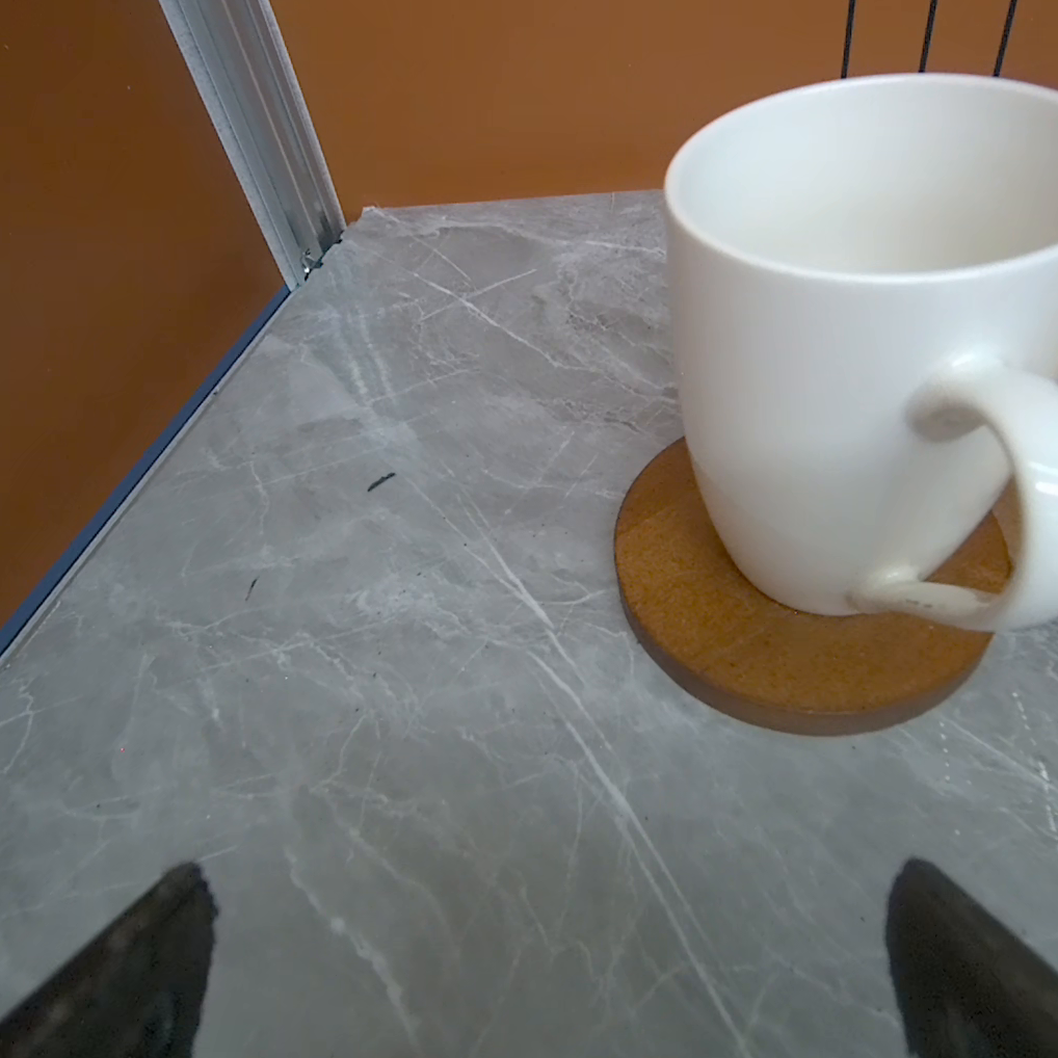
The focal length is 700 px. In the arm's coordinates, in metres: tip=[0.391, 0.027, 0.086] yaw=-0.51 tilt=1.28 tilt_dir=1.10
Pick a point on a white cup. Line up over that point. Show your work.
White cup: pixel (898, 220)
Spot straight below the gripper: (595, 1045)
Error right in the image ≈ 0.090 m
Error up in the image ≈ 0.133 m
Image right, in the arm's axes = (cos(yaw), sin(yaw)) = (cos(-0.51), sin(-0.51)) = (0.873, -0.488)
Image up, in the arm's axes = (-sin(yaw), cos(yaw)) = (0.488, 0.873)
Move = error right × image right + error up × image up = 0.090 × (0.873, -0.488) + 0.133 × (0.488, 0.873) = (0.143, 0.072) m
Target = tip + move = (0.391, 0.027) + (0.143, 0.072) = (0.534, 0.099) m
Distance to move = √(0.143² + 0.072²) = 0.160 m
Lined up already (within 0.02 m)? 0.160 ≥ 0.02, so no
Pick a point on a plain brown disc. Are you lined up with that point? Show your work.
Plain brown disc: pixel (794, 670)
Spot straight below the gripper: (595, 1045)
Error right in the image ≈ 0.057 m
Error up in the image ≈ 0.071 m
Image right, in the arm's axes = (cos(yaw), sin(yaw)) = (cos(-0.51), sin(-0.51)) = (0.873, -0.488)
Image up, in the arm's axes = (-sin(yaw), cos(yaw)) = (0.488, 0.873)
Move = error right × image right + error up × image up = 0.057 × (0.873, -0.488) + 0.071 × (0.488, 0.873) = (0.084, 0.034) m
Target = tip + move = (0.391, 0.027) + (0.084, 0.034) = (0.475, 0.061) m
Distance to move = √(0.084² + 0.034²) = 0.091 m
Lined up (within 0.02 m)? 0.091 ≥ 0.02, so no
